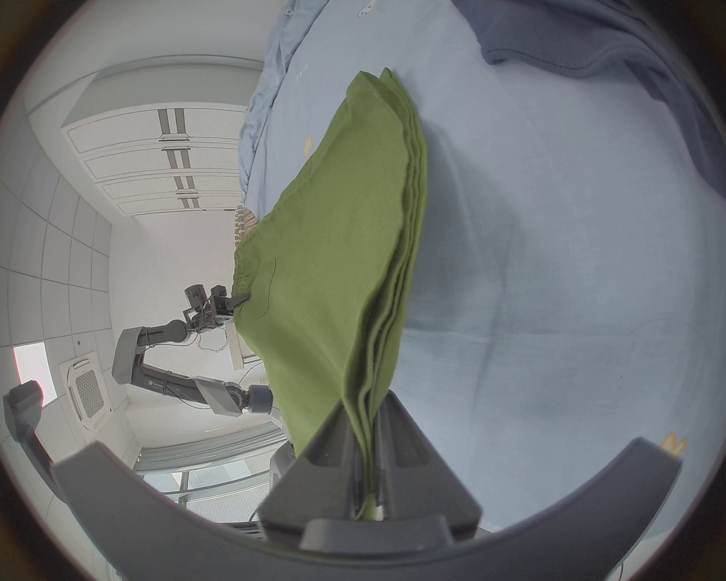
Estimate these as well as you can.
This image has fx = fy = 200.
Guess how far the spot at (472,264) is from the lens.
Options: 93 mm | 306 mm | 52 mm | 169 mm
93 mm

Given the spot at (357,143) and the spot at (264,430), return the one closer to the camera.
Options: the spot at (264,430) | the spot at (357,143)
the spot at (357,143)

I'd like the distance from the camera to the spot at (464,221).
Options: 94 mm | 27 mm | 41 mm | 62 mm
94 mm

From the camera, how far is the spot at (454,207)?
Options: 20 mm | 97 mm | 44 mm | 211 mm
97 mm

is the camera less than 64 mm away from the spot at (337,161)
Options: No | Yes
No

